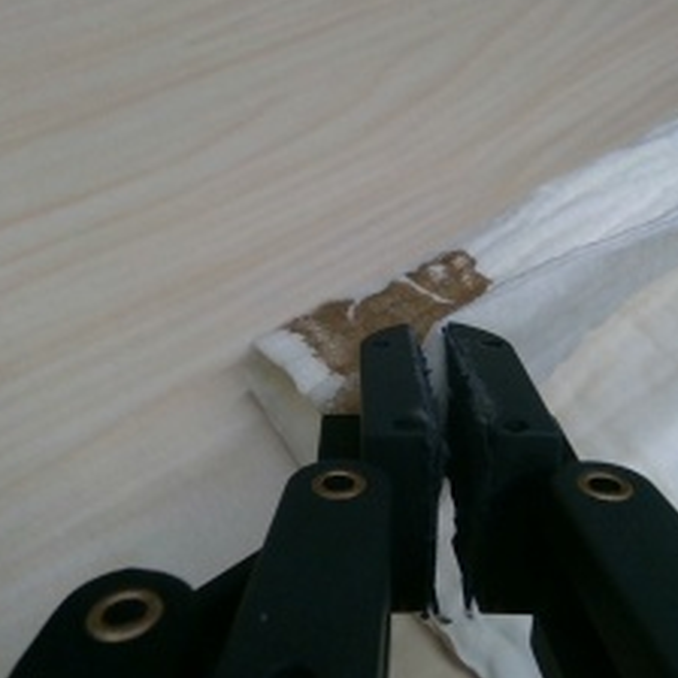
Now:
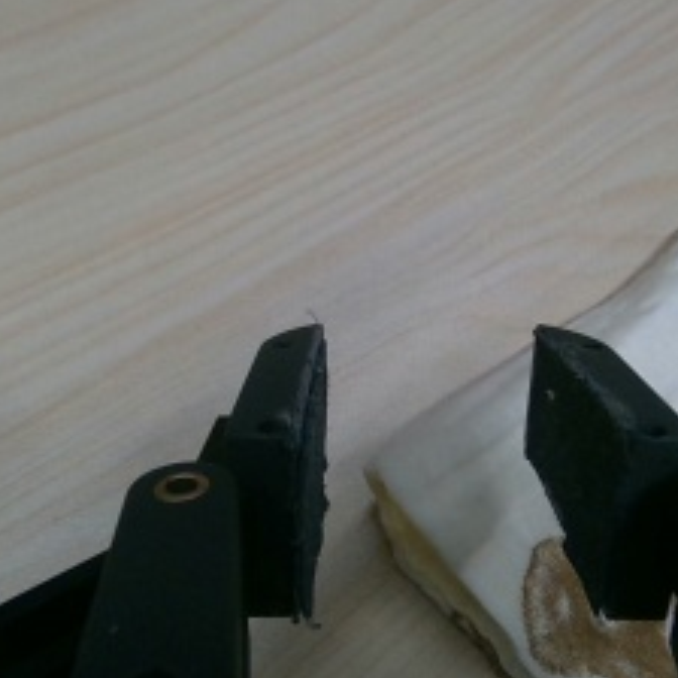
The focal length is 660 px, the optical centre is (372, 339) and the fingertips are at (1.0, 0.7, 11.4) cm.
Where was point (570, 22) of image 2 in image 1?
[530, 116]
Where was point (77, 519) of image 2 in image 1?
[109, 536]
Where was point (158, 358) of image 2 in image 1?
[177, 403]
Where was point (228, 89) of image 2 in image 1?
[237, 172]
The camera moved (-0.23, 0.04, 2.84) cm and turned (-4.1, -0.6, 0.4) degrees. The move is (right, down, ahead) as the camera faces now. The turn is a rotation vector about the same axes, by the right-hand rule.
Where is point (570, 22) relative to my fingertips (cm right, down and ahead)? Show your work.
Same point in image 1: (530, 116)
Lens distortion: small
Corrected for the turn = (530, 116) rotated by (4.1, 0.6, -0.4) degrees = (540, 60)
Disparity in y = 60 - 22 = 38 px
Pixels from centre = 60 - 339 = -279 px
Depth = (focal length * move down - pixels from centre * move ahead) / disparity = (660 * 0.04 - (-279) * 2.84) / 38 = (26.4 - (-792.36)) / 38 = 818.76 / 38 = 21.5 cm
Right of the camera = (x - centre x) * depth / focal length = (570 - 372) * 21.5 / 660 = 6.5 cm
Down from the camera = (y - centre y) * depth / focal length = (22 - 339) * 21.5 / 660 = -10.3 cm
From the fingertips = (right, down, depth) - fingertips = (6.5, -10.3, 21.5) - (1.0, 0.7, 11.4) = (5.5, -11.0, 10.1) cm
Between the fingers? no
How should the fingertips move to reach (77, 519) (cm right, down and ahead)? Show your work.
Same point in image 1: (109, 536)
Lens distortion: small
Corrected for the turn = (109, 536) rotated by (4.1, 0.6, -0.4) degrees = (123, 487)
Disparity in x = 123 - 77 = 46 px
Pixels from centre = 123 - 372 = -249 px
Depth = (focal length * move right - pixels from centre * move ahead) / disparity = (660 * (-0.23) - (-249) * 2.84) / 46 = (-151.8 - (-707.16)) / 46 = 555.36 / 46 = 12.1 cm
Right of the camera = (x - centre x) * depth / focal length = (77 - 372) * 12.1 / 660 = -5.4 cm
Down from the camera = (y - centre y) * depth / focal length = (519 - 339) * 12.1 / 660 = 3.3 cm
From the fingertips = (right, down, depth) - fingertips = (-5.4, 3.3, 12.1) - (1.0, 0.7, 11.4) = (-6.4, 2.6, 0.7) cm
Between the fingers? no
